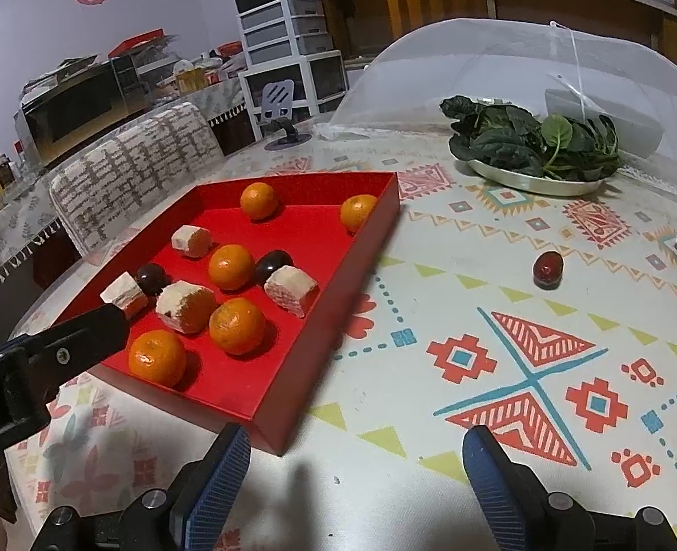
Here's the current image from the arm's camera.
**In this image, is the red tray at 355,289 over 20 inches away from the camera?**
no

**What's the depth of the point at 269,230 in this frame in inches?**
Close to 12.5 inches.

**Need depth of the point at 305,401 from the camera. (Unit: inches)**
6.6 inches or so.

**What's the camera's distance to the point at 155,420 in inches?**
I'd say 6.9 inches.

**What distance is the point at 295,478 from the camera at in inches?**
Roughly 5.4 inches.

**How far off is the point at 508,233 from the red tray at 355,289 in inches?**
It's about 5.5 inches.

**What's the camera's distance to the point at 381,153 in inches?**
17.7 inches, roughly.

